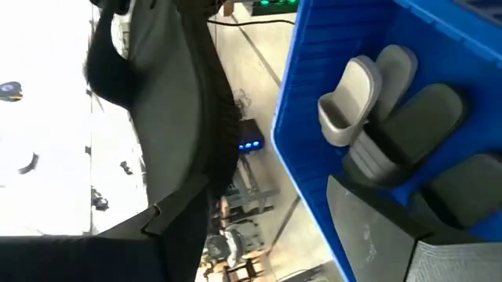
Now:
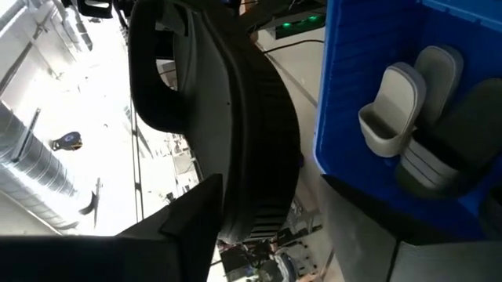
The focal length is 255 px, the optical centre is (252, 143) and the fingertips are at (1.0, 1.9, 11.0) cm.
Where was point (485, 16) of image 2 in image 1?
[442, 20]
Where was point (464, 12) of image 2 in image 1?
[426, 14]
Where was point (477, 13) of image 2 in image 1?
[435, 15]
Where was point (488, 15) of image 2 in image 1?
[444, 18]
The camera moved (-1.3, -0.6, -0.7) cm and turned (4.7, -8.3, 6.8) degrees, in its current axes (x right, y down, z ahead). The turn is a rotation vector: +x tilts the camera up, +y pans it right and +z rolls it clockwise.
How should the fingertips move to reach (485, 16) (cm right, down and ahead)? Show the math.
In image 1: (442, 20)
Lens distortion: small, but the point shifts too little to triangulate reliably
Estimated depth ≈ 21.0 cm
Right of the camera ≈ 19.4 cm
Down from the camera ≈ -10.5 cm
From the fingertips = (right, down, depth) − fingertips = (19.4, -10.5, 21.0) − (1.0, 1.9, 11.0) = (18.4, -12.4, 10.0) cm
Between the fingers? no
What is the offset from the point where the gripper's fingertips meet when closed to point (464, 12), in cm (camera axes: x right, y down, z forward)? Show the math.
In image 1: (426, 14)
Lens distortion: small, but the point shifts too little to triangulate reliably
Estimated depth ≈ 22.4 cm
Right of the camera ≈ 18.9 cm
Down from the camera ≈ -11.6 cm
From the fingertips = (right, down, depth) − fingertips = (18.9, -11.6, 22.4) − (1.0, 1.9, 11.0) = (17.9, -13.5, 11.4) cm
Between the fingers? no
